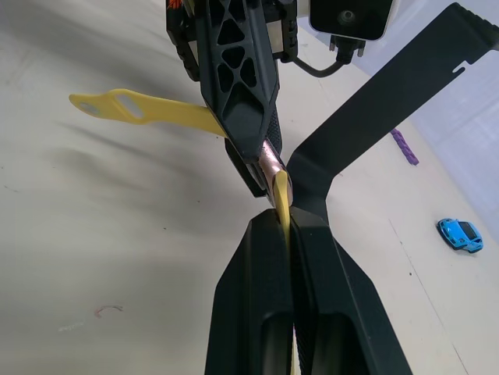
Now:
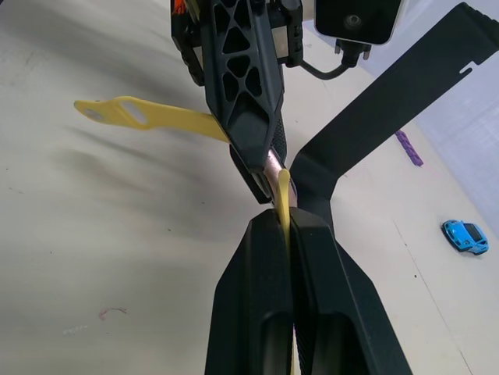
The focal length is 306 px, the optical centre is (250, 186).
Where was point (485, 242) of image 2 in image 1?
[479, 240]
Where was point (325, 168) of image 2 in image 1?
[321, 166]
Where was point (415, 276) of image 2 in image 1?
[410, 273]
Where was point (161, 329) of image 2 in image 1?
[157, 326]
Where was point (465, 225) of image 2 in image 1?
[460, 223]
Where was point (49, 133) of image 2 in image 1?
[44, 131]
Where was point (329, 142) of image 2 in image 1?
[325, 141]
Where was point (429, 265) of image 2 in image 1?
[424, 263]
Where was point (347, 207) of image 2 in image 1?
[343, 205]
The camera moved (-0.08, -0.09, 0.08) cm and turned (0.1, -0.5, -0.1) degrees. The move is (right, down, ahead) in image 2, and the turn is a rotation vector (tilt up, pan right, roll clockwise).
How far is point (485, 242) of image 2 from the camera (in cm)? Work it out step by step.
Match in image 1: (479, 240)
Lens distortion: small
With the camera's turn undone = (479, 240) rotated by (-0.1, 0.5, 0.1) degrees = (483, 241)
Disparity in x = 483 - 485 = -2 px, too small to triangulate
Depth by eye ≈ 44.2 cm
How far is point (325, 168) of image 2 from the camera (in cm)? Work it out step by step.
Match in image 1: (321, 166)
Lens distortion: small
With the camera's turn undone = (321, 166) rotated by (-0.1, 0.5, 0.1) degrees = (324, 167)
Disparity in x = 324 - 325 = -1 px, too small to triangulate
Depth by eye ≈ 28.2 cm
